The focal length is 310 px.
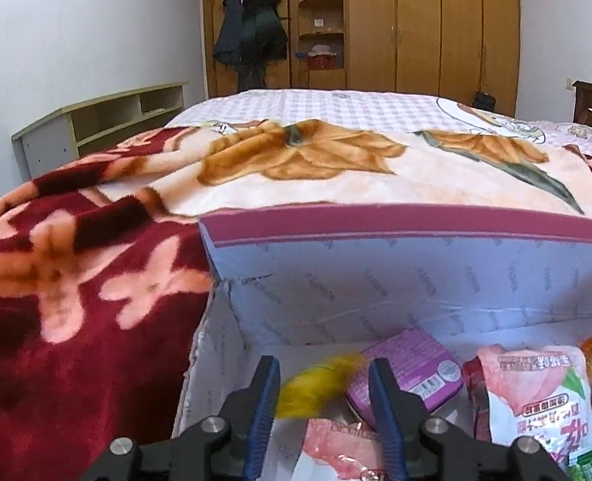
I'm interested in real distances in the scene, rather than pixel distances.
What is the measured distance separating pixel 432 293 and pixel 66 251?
29.2 centimetres

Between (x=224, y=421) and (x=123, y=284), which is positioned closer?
(x=224, y=421)

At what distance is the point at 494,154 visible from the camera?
506mm

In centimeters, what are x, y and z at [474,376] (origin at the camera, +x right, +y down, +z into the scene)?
(8.1, 6.0, 11.5)

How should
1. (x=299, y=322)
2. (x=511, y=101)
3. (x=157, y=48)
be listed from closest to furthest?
1. (x=299, y=322)
2. (x=157, y=48)
3. (x=511, y=101)

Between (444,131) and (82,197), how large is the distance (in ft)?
2.185

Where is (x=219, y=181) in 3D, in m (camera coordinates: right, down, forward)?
(-0.103, -0.081, 0.409)

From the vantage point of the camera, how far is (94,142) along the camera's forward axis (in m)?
1.135

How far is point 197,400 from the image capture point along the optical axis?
0.337 ft

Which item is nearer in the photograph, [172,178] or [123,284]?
[123,284]

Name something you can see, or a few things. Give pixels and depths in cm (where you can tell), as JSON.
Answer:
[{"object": "small yellow candy packet", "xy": [315, 391], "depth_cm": 13.1}, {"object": "open cardboard box", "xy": [416, 289], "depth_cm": 14.8}, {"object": "purple tub", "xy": [401, 376]}]

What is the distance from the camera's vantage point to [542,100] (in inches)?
70.73

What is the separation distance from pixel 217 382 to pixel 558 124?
174.2cm

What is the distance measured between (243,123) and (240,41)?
2527 mm

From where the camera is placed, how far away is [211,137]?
0.538m

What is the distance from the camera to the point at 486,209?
0.117m

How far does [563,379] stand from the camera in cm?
9.3

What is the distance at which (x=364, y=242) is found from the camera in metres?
0.131
